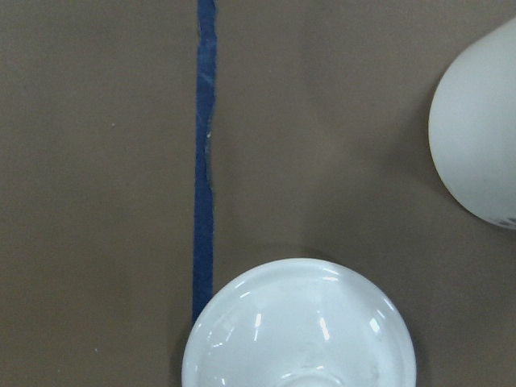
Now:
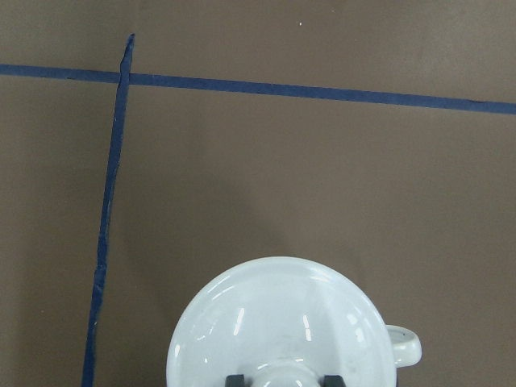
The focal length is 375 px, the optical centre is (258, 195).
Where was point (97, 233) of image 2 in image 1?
out of view
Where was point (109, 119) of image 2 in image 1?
out of view
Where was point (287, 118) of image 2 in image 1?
out of view
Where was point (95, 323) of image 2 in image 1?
[208, 135]
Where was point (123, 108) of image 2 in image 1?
out of view
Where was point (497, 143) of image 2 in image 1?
out of view
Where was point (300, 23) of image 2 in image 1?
out of view
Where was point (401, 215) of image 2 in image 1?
out of view
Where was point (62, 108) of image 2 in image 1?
out of view
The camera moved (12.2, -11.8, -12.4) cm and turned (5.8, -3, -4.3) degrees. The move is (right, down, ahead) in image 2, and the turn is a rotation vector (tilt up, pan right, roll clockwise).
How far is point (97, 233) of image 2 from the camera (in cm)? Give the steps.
Same point in image 1: out of view, so can't triangulate
Depth by eye ≈ 31.5 cm
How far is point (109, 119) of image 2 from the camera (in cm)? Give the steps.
Same point in image 1: out of view, so can't triangulate
Depth by eye ≈ 32.3 cm
